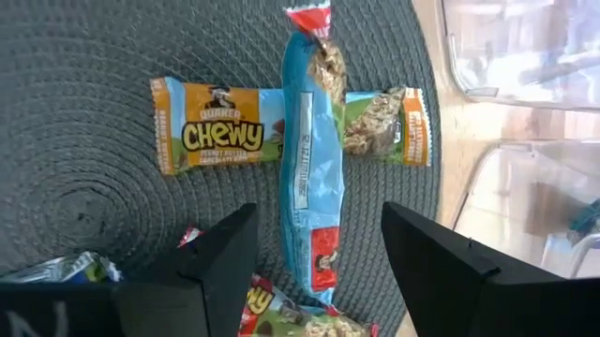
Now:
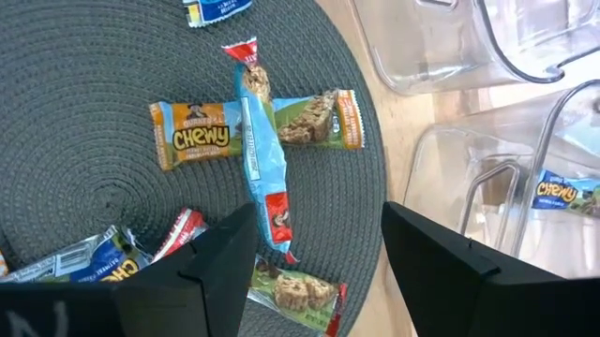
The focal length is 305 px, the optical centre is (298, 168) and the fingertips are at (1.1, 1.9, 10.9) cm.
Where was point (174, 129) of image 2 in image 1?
[186, 120]
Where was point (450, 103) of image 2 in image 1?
[521, 117]
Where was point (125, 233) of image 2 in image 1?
[104, 265]
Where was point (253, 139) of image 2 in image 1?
[309, 155]
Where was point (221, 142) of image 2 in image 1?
[251, 146]
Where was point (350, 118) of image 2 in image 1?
[415, 127]
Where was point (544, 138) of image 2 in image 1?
out of view
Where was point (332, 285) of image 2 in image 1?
[363, 327]
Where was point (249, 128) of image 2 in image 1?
[307, 139]
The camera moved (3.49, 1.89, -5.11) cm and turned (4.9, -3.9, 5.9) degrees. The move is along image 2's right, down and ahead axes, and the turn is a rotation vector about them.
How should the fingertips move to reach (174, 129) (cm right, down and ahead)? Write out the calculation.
Same point in image 1: (186, 120)
Lens distortion: small
With the camera's turn undone = (186, 120) rotated by (-4.9, 3.9, -5.9) degrees = (207, 157)
Disparity in x = 207 - 174 = 33 px
Pixels from centre = 207 - 298 = -91 px
Depth = (focal length * move right - pixels from centre * move ahead) / disparity = (305 * 3.49 - (-91) * (-5.11)) / 33 = (1064.45 - 465.01) / 33 = 599.44 / 33 = 18.2 cm
Right of the camera = (x - centre x) * depth / focal length = (174 - 298) * 18.2 / 305 = -7.4 cm
Down from the camera = (y - centre y) * depth / focal length = (129 - 168) * 18.2 / 305 = -2.3 cm
From the fingertips = (right, down, depth) - fingertips = (-7.4, -2.3, 18.2) - (1.1, 1.9, 10.9) = (-8.5, -4.2, 7.3) cm
Is that point where the fingertips would close? no
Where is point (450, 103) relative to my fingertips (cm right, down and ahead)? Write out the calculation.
Same point in image 1: (521, 117)
Lens distortion: small
With the camera's turn undone = (521, 117) rotated by (-4.9, 3.9, -5.9) degrees = (546, 117)
Disparity in x = 546 - 450 = 96 px
Pixels from centre = 546 - 298 = 248 px
Depth = (focal length * move right - pixels from centre * move ahead) / disparity = (305 * 3.49 - 248 * (-5.11)) / 96 = (1064.45 - (-1267.28)) / 96 = 2331.73 / 96 = 24.3 cm
Right of the camera: about 12.2 cm
Down from the camera: about -5.3 cm
From the fingertips = (right, down, depth) - fingertips = (12.2, -5.3, 24.3) - (1.1, 1.9, 10.9) = (11.1, -7.2, 13.4) cm
Is that point where the fingertips would close? no
